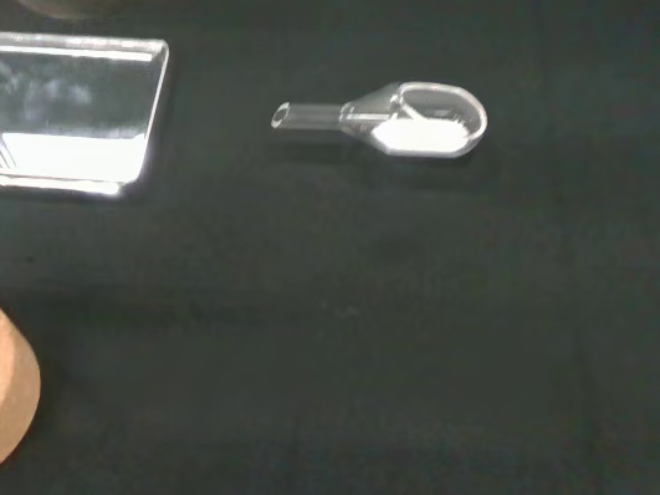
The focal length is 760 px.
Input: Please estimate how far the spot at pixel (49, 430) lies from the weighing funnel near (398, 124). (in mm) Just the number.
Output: 212
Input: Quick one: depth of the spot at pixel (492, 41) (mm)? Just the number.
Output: 431
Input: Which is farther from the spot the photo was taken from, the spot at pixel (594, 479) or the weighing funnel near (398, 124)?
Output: weighing funnel near (398, 124)
